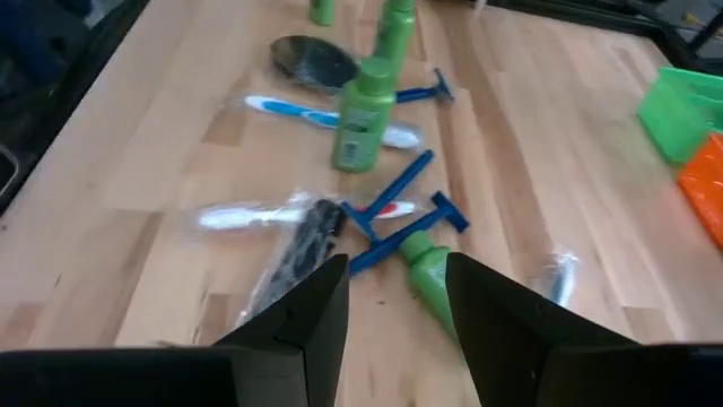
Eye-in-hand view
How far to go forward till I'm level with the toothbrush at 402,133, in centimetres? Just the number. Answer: 24.2
